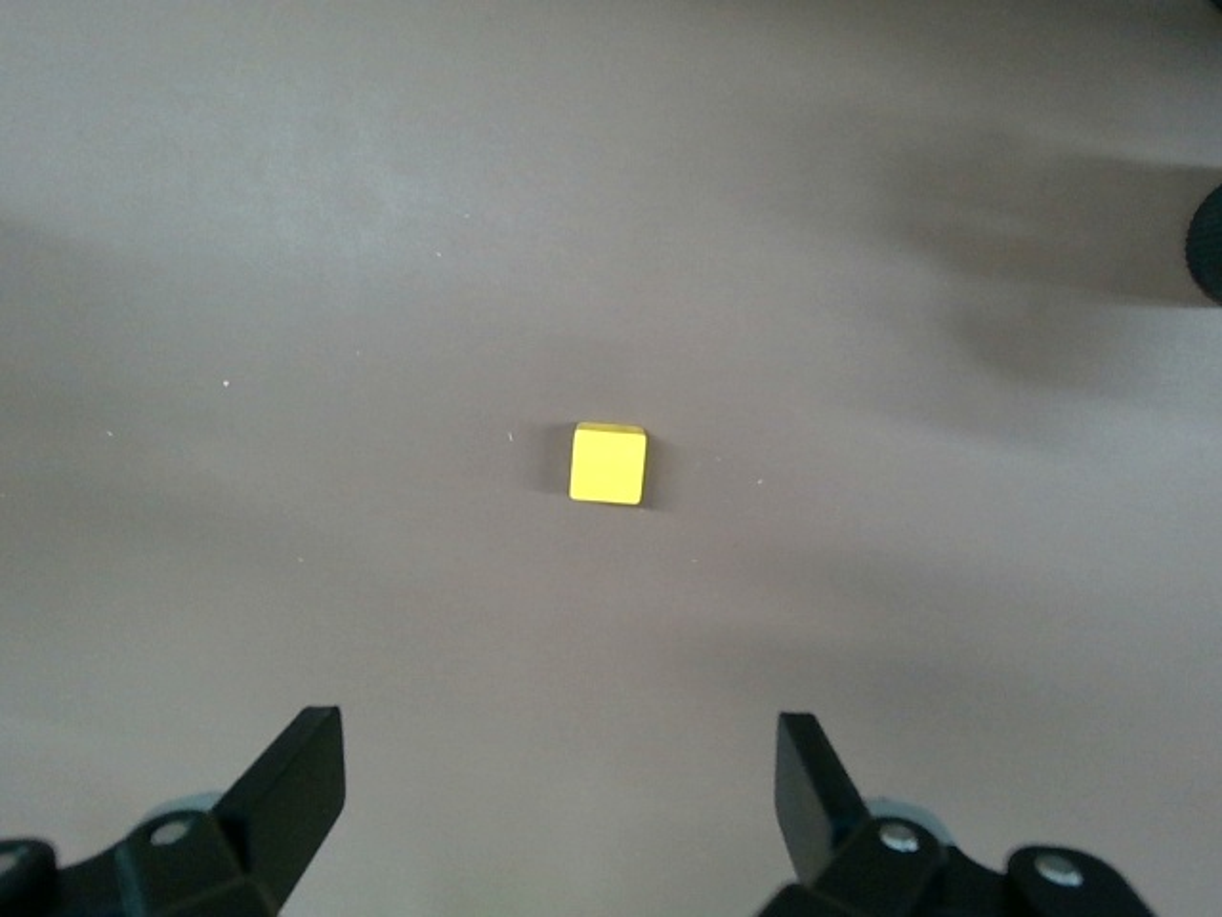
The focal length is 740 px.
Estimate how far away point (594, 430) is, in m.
0.517
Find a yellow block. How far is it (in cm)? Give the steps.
Position in the image: (608, 449)
Edges: (605, 500), (611, 424)
Size in the image = √((611 - 605)² + (500 - 424)²) = 76 px
Real size ≈ 5.4 cm
Depth = focal length × real size / size in the image = 740 × 5.4 / 76 = 52.6 cm
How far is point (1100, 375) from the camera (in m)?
0.541
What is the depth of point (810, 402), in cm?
55.2
